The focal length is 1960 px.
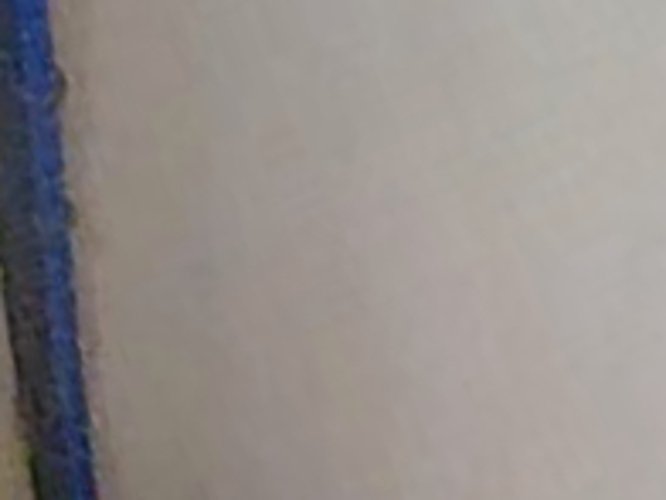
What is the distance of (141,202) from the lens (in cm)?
162.2

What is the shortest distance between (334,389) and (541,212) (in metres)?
0.25

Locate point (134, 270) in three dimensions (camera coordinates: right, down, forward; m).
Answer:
(-0.169, 0.017, 1.663)

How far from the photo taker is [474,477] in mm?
1759

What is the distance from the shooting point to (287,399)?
68.70 inches

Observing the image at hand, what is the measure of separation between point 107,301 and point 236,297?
0.367 ft

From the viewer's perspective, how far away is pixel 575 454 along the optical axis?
173.0cm

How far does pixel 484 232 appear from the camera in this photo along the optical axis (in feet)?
5.45

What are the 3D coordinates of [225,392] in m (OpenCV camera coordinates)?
(-0.095, 0.127, 1.737)

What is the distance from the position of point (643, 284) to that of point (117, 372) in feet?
1.50

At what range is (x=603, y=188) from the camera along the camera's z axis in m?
1.62

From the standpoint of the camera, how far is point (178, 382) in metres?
1.73

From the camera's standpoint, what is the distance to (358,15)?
151.9cm

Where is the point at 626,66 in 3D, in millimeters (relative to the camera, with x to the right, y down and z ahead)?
(228, -143, 1560)

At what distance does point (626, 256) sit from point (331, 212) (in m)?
0.25

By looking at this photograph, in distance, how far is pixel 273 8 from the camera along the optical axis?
151.1 centimetres

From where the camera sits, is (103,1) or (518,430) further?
(518,430)

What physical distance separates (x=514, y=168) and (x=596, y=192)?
0.227ft

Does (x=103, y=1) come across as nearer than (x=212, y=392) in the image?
Yes

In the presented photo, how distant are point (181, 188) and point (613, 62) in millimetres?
361

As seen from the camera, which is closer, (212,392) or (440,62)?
(440,62)
